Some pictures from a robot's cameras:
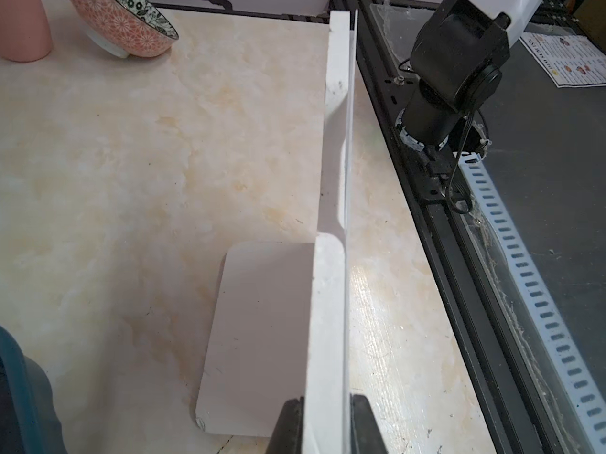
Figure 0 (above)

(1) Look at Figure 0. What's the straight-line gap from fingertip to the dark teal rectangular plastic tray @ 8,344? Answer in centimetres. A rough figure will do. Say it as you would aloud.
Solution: Twenty centimetres
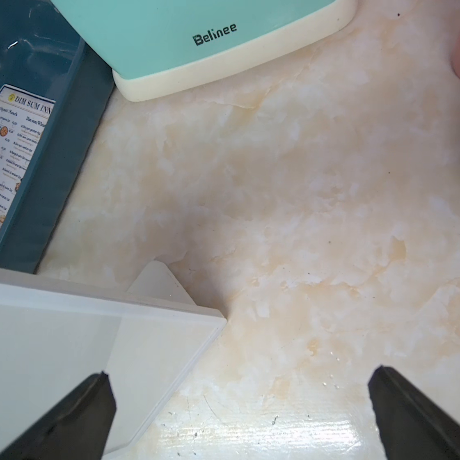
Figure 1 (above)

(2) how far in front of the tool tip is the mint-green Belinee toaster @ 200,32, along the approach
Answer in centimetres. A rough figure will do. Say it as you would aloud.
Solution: Twenty-six centimetres
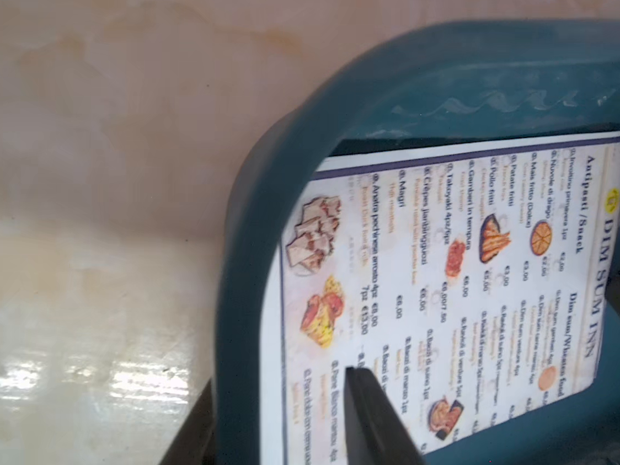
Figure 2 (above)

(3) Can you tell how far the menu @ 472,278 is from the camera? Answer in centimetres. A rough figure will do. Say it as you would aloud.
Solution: Seventeen centimetres
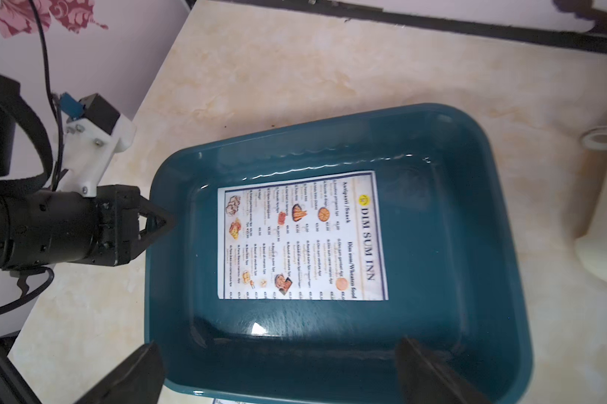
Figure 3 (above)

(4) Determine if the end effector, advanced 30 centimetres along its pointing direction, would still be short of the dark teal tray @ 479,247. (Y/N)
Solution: N
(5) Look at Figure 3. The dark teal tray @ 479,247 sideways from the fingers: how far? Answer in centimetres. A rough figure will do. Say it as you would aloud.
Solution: Right nineteen centimetres
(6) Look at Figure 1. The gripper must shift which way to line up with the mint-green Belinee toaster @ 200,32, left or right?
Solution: Left
